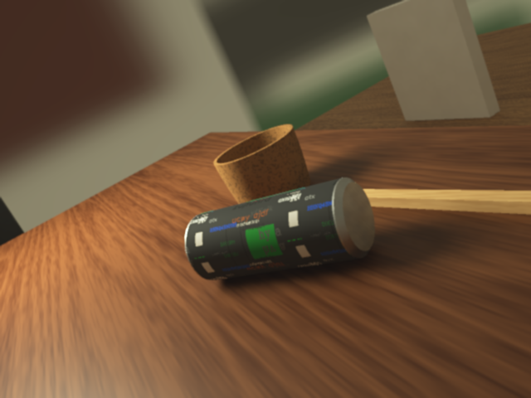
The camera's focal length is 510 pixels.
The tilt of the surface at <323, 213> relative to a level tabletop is 52 degrees.
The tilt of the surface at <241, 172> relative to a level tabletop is 87 degrees.
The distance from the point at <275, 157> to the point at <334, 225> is 182 millimeters.
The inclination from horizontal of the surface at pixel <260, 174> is 85 degrees.
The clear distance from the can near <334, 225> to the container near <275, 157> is 78 millimeters.
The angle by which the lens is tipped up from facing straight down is 73 degrees.
